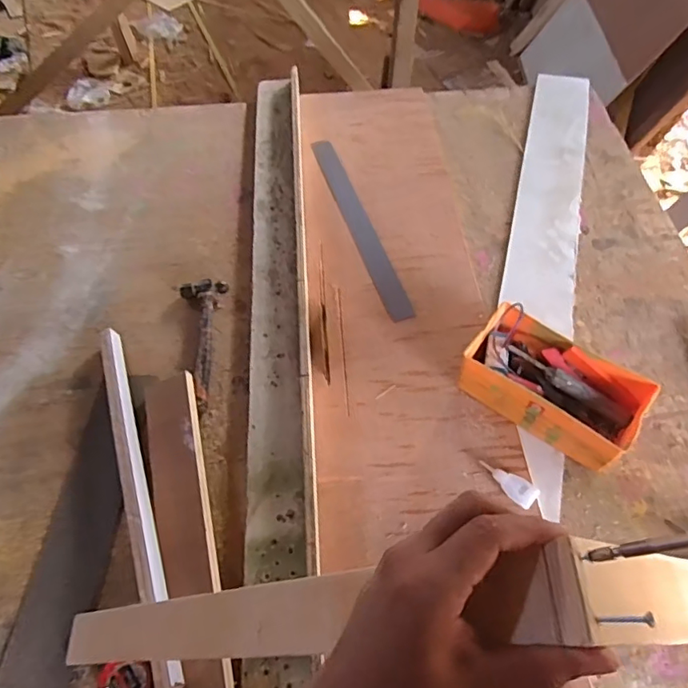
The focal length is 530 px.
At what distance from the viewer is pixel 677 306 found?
2.784 ft

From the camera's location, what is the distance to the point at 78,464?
73.1cm

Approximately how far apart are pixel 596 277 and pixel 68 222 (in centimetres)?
96.7

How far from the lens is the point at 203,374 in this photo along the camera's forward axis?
80.5 centimetres

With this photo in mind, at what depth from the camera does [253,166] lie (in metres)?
1.10

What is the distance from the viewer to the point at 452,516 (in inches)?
10.55

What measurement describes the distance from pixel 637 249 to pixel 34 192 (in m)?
1.15

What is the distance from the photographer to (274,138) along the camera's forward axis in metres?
1.13

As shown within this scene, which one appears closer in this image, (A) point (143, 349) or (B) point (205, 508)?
(B) point (205, 508)

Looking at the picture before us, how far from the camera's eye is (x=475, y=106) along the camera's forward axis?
123.6cm

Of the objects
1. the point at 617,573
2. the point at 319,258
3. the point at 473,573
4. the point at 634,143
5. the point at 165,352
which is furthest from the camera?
the point at 634,143

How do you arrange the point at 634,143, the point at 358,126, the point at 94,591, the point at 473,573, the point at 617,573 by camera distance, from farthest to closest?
the point at 634,143, the point at 358,126, the point at 94,591, the point at 617,573, the point at 473,573

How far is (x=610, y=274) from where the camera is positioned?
89.3 cm

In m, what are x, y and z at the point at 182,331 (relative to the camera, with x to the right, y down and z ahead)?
(-0.260, -0.018, 0.876)

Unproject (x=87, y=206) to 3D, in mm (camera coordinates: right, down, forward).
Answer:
(-494, -264, 1070)

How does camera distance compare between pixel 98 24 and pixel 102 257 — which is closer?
pixel 102 257

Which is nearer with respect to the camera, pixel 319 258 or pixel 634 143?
pixel 319 258

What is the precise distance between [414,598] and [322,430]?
521 millimetres

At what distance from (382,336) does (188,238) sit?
425 mm

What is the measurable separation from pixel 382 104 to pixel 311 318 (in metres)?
0.64

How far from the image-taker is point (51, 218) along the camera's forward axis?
104.8 centimetres

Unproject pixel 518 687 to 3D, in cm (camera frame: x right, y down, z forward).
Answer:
(8.3, 16.4, 23.7)

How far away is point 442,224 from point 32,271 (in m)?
0.74
